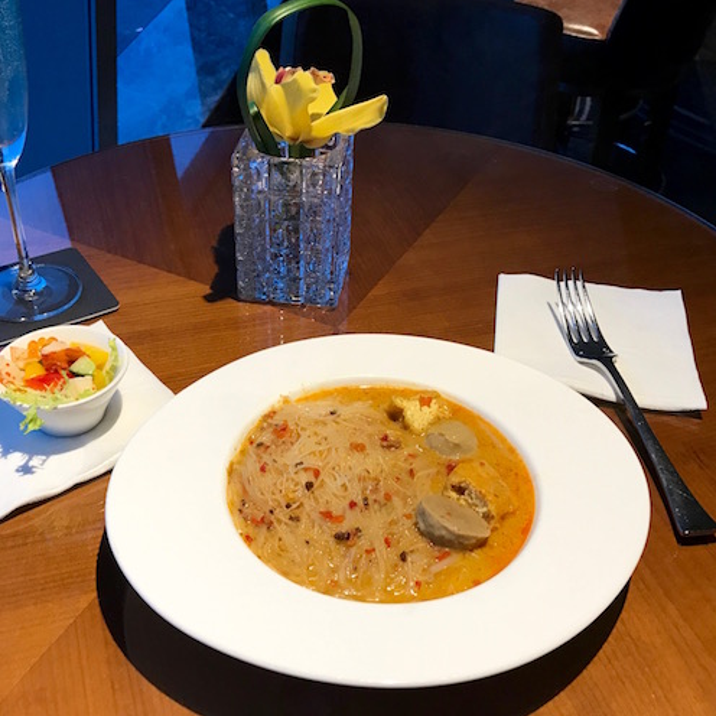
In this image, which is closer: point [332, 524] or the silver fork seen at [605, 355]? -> point [332, 524]
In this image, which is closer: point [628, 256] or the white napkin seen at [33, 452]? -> the white napkin seen at [33, 452]
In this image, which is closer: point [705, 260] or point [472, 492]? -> point [472, 492]
